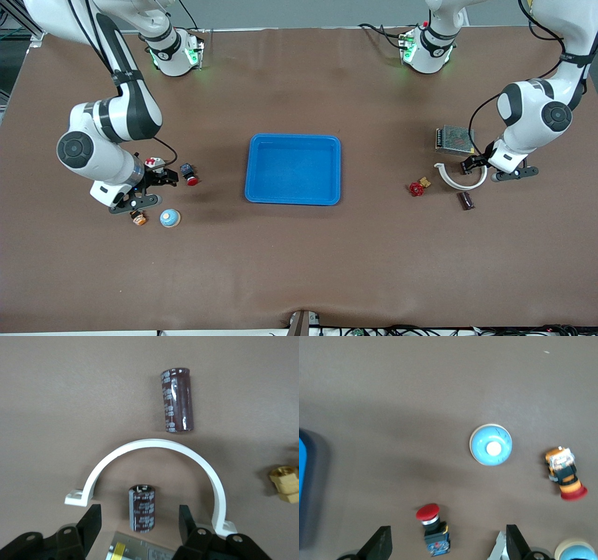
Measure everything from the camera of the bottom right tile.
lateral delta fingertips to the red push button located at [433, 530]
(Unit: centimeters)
Left 3.3 cm.
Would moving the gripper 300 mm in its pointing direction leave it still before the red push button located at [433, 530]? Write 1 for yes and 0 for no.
0
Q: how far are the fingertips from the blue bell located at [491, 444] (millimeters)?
139 mm.
